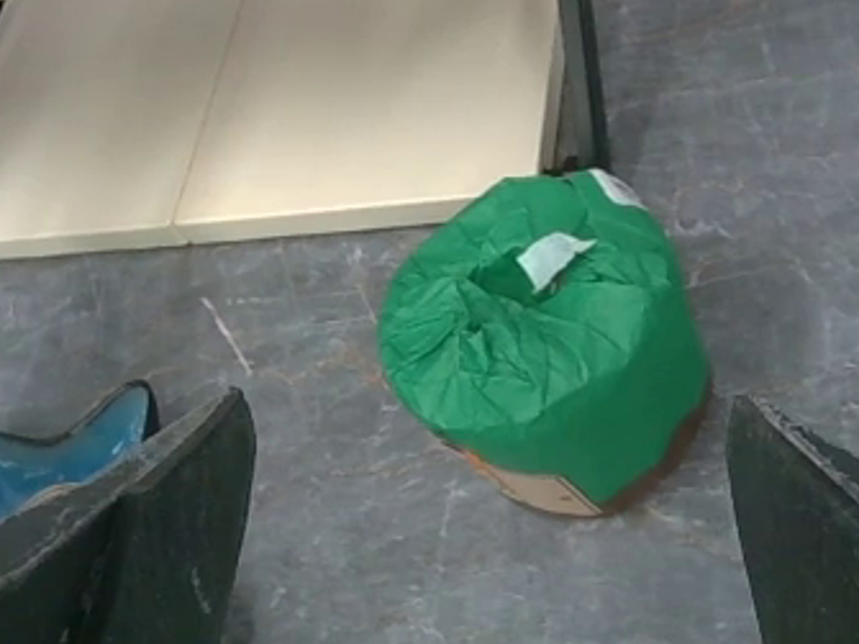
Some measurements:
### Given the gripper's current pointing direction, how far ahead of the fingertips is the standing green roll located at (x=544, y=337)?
14.3 cm more.

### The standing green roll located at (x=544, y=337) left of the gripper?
No

